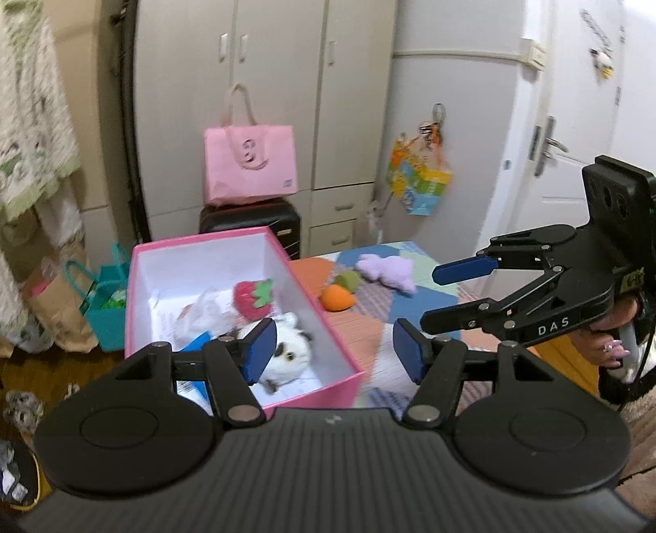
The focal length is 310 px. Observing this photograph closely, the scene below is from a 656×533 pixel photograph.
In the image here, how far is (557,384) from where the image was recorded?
0.192 feet

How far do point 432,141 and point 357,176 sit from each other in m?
0.450

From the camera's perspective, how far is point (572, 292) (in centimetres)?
13.5

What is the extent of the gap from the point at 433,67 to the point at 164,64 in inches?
39.10

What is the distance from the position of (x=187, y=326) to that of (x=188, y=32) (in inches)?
38.41

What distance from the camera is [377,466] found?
0.043 m

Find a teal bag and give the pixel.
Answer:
(103,304)

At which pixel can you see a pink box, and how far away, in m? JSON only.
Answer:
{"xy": [320, 394], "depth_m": 0.235}

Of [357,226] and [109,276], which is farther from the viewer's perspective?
[357,226]

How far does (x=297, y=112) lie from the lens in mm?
1101

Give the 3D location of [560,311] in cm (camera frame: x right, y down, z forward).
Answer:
(12.4, 3.1, 12.9)

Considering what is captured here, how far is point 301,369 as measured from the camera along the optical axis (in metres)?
0.332

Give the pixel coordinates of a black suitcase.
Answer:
[250,222]

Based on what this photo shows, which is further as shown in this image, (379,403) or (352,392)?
(379,403)

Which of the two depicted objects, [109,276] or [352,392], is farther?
[109,276]

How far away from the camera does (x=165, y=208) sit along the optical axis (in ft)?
3.367

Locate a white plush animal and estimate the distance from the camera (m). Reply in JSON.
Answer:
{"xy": [287, 353], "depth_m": 0.324}

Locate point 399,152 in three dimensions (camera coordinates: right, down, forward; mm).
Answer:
(268, -399, 1144)

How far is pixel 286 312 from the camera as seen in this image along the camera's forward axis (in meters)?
0.418

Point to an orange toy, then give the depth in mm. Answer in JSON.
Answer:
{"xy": [336, 297], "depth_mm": 464}

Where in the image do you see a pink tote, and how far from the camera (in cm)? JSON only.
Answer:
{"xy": [250, 164], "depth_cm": 99.9}

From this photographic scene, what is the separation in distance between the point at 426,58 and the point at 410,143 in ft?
1.267

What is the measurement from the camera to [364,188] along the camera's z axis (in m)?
1.478
